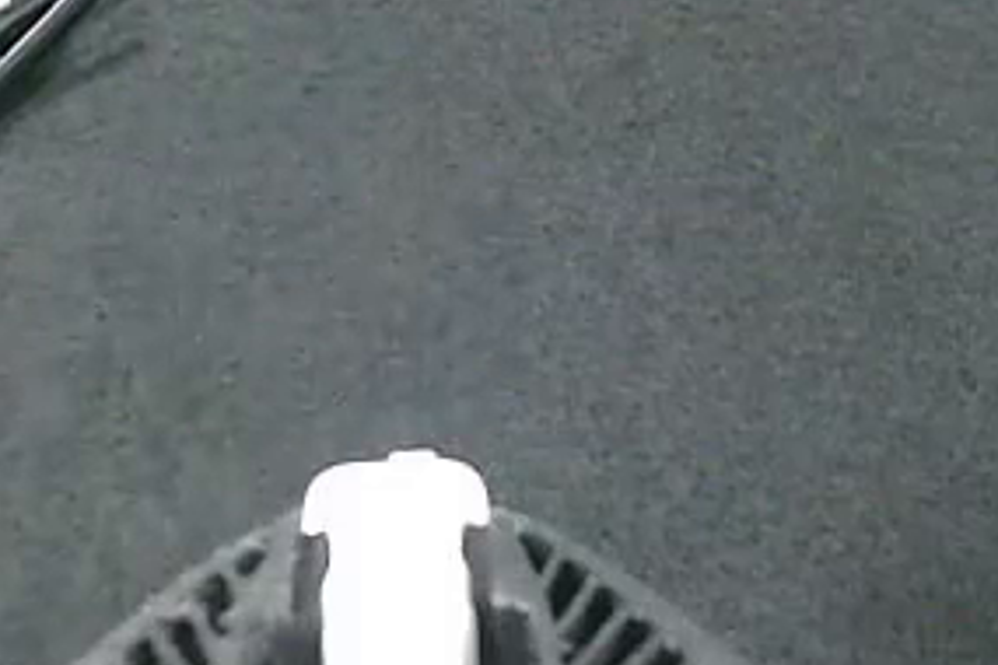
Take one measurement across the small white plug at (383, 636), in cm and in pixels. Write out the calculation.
Real span ≈ 1.2 cm
Edge pixels: (320, 643), (477, 628)
Span in the image = √((477 − 320)² + (643 − 628)²) = 158 px
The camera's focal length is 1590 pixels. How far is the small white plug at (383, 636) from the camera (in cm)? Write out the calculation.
Depth = focal length × real span ÷ span in the image = 1590 × 1.2 ÷ 158 = 12.1 cm
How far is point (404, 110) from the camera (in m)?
0.28
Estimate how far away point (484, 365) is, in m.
0.24
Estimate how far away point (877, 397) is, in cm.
23.0
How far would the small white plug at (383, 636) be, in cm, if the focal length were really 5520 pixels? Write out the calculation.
Depth = focal length × real span ÷ span in the image = 5520 × 1.2 ÷ 158 = 41.9 cm
